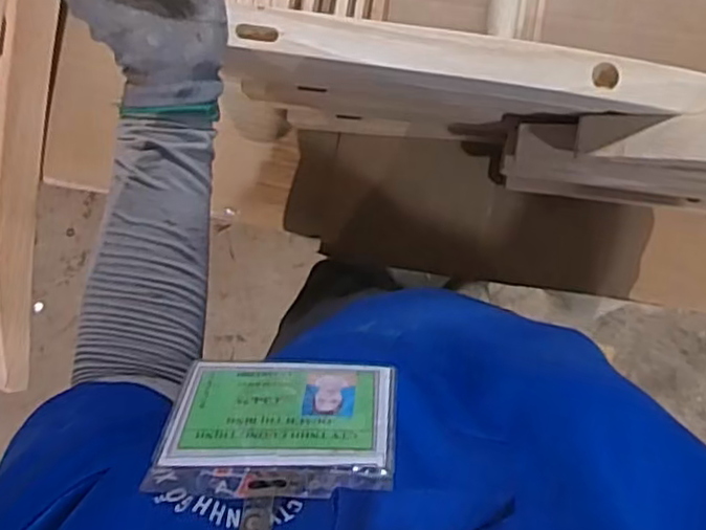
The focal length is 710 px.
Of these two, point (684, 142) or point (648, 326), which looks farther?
point (648, 326)

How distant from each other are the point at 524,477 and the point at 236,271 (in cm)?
127.7

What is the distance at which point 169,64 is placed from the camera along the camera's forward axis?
1.413 ft

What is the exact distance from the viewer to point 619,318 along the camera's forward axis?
1428mm

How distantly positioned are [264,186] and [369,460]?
504mm

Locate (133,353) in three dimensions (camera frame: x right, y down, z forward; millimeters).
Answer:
(-140, 57, 453)

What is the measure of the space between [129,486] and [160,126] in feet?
0.781

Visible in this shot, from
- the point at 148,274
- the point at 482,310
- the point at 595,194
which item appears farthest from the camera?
the point at 595,194

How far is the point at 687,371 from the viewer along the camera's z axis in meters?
1.419

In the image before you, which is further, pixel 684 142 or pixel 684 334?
pixel 684 334

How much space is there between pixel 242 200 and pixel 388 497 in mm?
548

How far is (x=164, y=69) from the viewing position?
430 mm

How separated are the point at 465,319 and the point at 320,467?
7.89 inches

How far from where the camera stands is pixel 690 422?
141.5cm

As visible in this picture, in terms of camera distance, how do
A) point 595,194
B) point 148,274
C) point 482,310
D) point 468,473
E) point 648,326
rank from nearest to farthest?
point 468,473, point 148,274, point 482,310, point 595,194, point 648,326

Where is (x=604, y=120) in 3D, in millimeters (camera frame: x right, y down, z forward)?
(180, -103, 505)

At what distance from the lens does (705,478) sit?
1.060 ft

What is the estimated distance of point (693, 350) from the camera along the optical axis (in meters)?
1.419

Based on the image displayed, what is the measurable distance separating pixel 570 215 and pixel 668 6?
22.6cm

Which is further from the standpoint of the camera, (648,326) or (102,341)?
(648,326)

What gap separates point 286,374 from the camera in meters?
0.339

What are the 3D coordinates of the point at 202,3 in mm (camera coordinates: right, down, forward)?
(-96, -166, 451)

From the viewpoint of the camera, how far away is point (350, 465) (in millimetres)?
293
